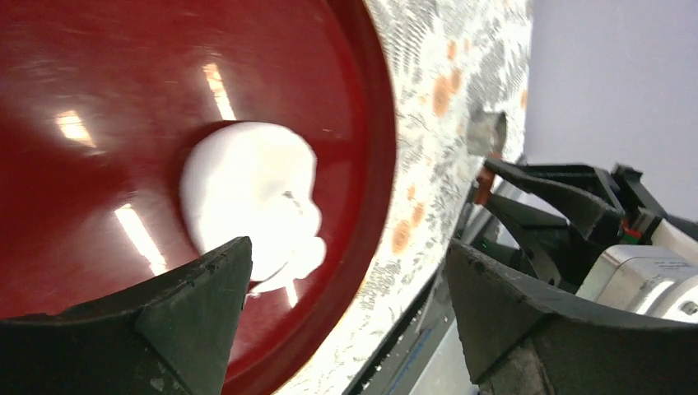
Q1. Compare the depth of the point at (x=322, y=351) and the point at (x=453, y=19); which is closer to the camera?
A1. The point at (x=322, y=351)

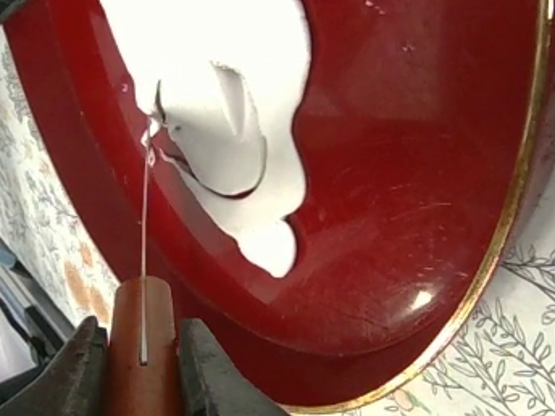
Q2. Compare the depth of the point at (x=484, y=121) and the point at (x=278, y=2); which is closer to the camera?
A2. The point at (x=484, y=121)

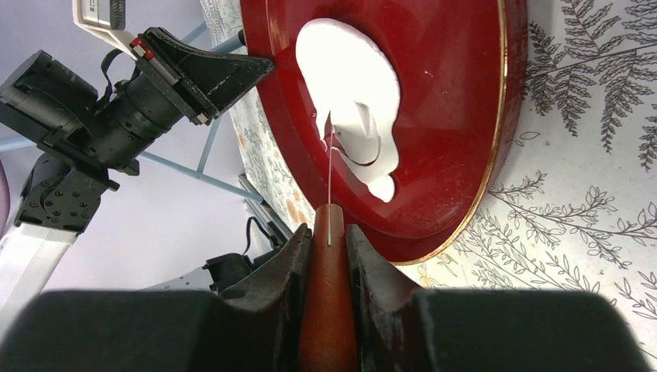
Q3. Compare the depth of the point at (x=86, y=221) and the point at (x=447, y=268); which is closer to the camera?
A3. The point at (x=447, y=268)

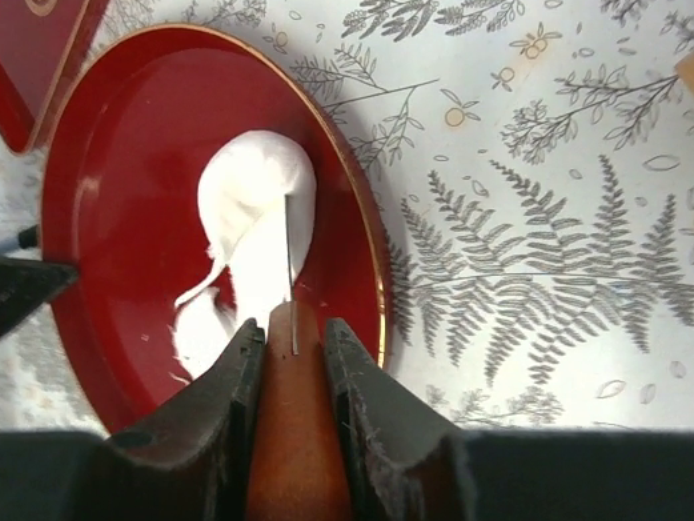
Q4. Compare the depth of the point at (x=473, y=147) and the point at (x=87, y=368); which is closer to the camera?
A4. The point at (x=473, y=147)

